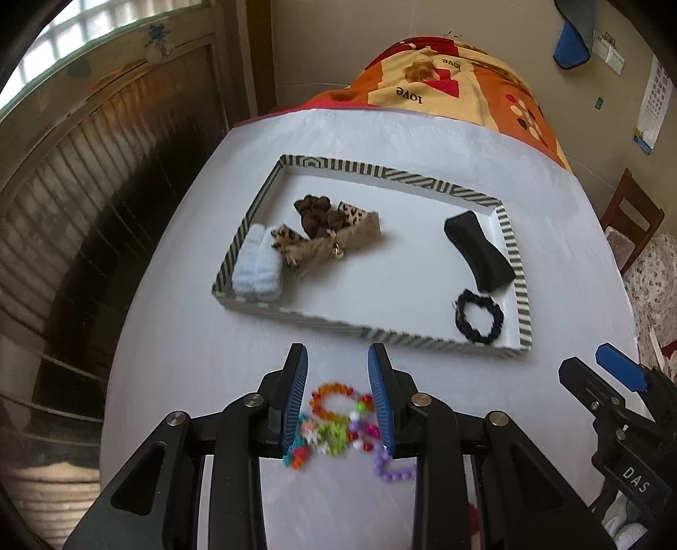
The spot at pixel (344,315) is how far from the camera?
25.8 centimeters
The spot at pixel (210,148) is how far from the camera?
49.8 centimeters
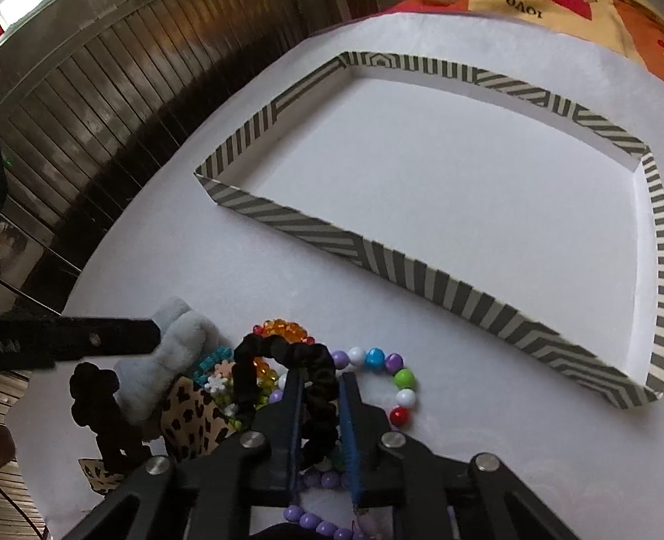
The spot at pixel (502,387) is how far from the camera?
12.7 centimeters
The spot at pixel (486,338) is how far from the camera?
14.1 centimeters
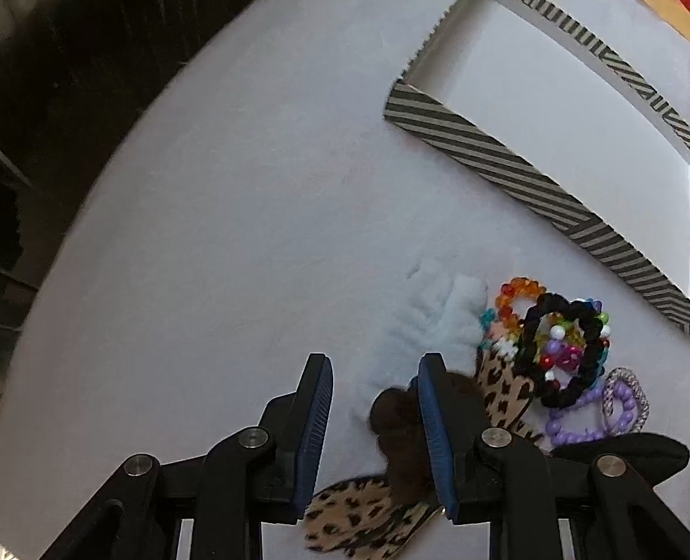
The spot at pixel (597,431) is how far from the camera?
20.4 centimeters
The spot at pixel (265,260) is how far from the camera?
19.2 centimeters
